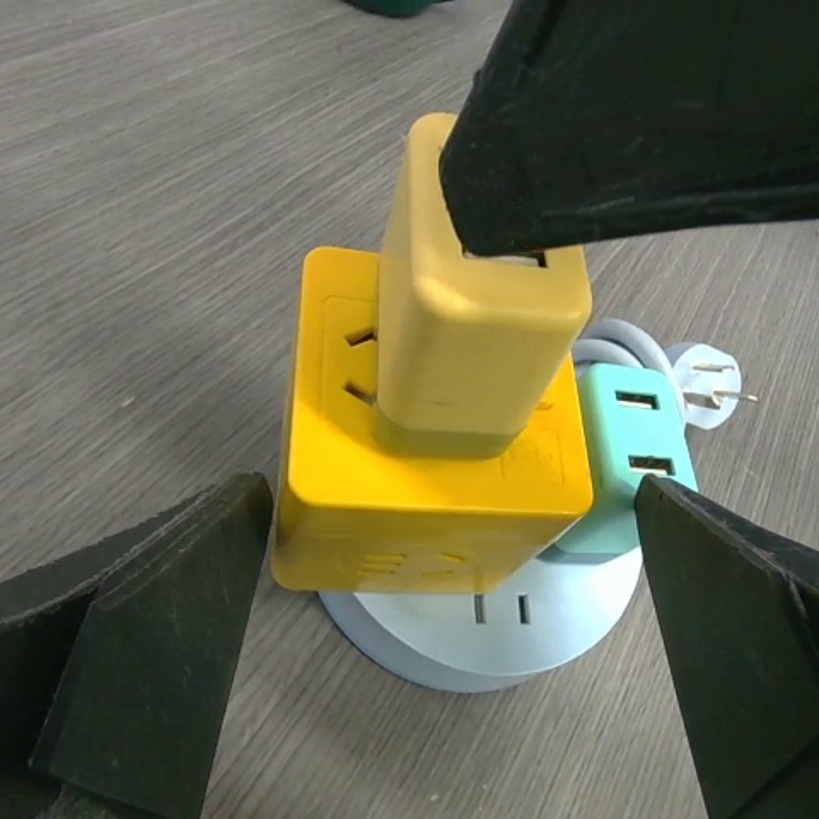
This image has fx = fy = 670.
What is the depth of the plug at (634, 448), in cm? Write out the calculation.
Actual span: about 5.0 cm
Edge pixels: (612, 559), (651, 370)
Span in the image = sqrt((651 - 612)^2 + (559 - 370)^2) = 193 px
Depth = focal length * actual span / span in the image = 670 * 5.0 / 193 = 17.4 cm
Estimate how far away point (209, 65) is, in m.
0.283
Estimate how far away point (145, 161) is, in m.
0.244
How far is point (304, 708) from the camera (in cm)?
17.5
